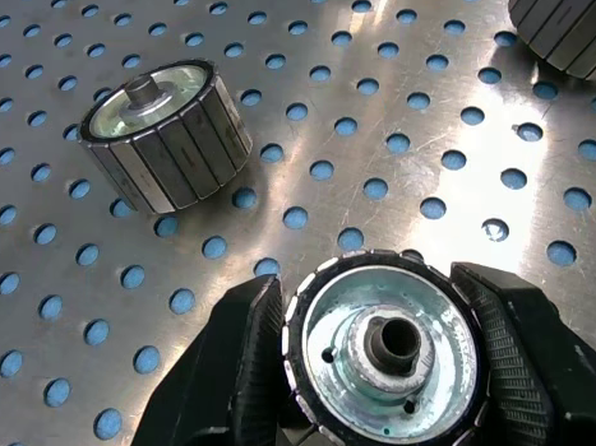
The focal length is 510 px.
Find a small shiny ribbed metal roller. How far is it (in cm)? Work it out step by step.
Location: (169, 136)
Endpoints: (105, 171), (232, 104)
Apparent span = sqrt((232 - 105)^2 + (171 - 104)^2) = 144 px
Real span: about 3.3 cm
Depth = focal length * real span / apparent span = 510 * 3.3 / 144 = 11.7 cm
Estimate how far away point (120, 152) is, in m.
0.110
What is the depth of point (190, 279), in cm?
12.3
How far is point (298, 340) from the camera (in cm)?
8.9
